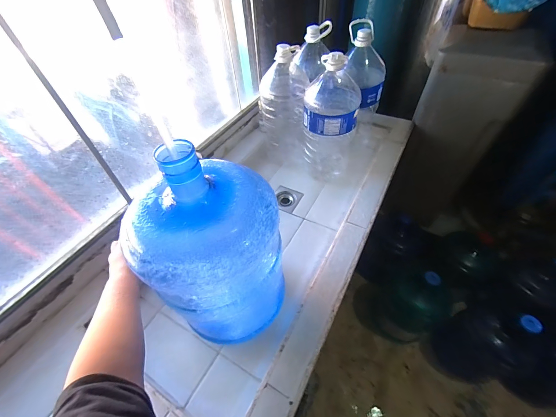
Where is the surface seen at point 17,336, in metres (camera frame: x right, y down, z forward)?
(-0.583, 0.287, 0.568)

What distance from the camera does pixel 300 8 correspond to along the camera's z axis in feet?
4.278

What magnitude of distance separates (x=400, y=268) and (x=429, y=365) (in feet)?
1.584

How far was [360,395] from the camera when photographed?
1.119 m

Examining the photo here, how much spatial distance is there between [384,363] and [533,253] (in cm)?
83.0

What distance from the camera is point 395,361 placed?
1.207 meters

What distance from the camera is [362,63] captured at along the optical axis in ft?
2.670

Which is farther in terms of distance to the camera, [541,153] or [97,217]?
[541,153]

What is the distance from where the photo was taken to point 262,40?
96.5cm

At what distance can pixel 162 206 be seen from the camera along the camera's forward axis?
1.248 feet

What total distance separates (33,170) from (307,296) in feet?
2.108

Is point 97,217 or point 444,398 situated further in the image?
point 444,398

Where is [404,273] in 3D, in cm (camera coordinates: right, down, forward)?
(59.4, 30.5, 118.6)

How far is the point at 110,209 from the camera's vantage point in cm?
68.4

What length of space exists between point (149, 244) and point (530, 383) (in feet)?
5.130

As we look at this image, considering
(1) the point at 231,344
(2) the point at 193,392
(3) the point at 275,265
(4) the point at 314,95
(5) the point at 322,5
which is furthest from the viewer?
(5) the point at 322,5

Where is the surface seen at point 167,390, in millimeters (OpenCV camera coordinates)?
(-243, 399, 556)

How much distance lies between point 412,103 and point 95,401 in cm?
155.1

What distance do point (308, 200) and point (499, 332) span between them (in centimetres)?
85.0

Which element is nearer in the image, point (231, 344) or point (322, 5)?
point (231, 344)

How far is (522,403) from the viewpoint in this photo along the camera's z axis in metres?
1.091

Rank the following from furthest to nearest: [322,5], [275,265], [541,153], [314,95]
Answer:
[322,5] → [541,153] → [314,95] → [275,265]

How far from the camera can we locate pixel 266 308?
1.835 ft
